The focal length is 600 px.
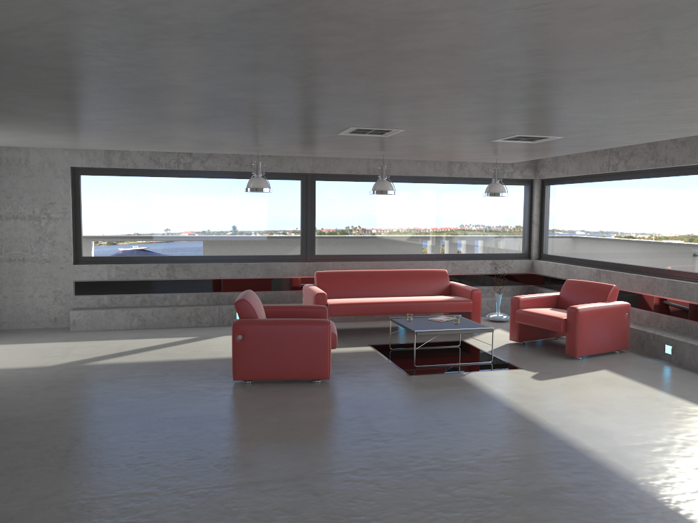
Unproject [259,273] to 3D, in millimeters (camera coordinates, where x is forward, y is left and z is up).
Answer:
(9991, 1481, -197)

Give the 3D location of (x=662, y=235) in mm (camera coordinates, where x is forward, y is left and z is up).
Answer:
(8363, -4343, 354)

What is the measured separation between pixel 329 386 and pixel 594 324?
141 inches

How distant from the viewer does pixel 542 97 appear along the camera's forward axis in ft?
14.0

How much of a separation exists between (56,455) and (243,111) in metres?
3.02

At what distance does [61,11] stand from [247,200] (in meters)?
7.47

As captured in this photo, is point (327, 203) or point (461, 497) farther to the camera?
point (327, 203)

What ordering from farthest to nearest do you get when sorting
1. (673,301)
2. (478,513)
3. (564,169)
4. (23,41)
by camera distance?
(564,169) → (673,301) → (478,513) → (23,41)

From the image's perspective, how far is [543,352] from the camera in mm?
7957

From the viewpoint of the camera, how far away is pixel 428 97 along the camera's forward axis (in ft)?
14.2

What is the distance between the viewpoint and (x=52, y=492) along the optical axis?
3.88 metres

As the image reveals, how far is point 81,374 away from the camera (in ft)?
21.8

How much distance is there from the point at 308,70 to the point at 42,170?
703cm

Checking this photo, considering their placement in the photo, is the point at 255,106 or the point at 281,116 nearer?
the point at 255,106

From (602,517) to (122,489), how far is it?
3.01 m

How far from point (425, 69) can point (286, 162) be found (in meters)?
6.64

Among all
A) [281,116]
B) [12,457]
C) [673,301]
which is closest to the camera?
[12,457]

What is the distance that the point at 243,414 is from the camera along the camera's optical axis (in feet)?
17.7

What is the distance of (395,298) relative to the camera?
30.0ft

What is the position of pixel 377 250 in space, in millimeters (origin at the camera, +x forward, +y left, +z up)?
(10627, -509, 198)

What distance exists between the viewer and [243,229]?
32.9ft

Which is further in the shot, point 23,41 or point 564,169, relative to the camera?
point 564,169

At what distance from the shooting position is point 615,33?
2.76 metres
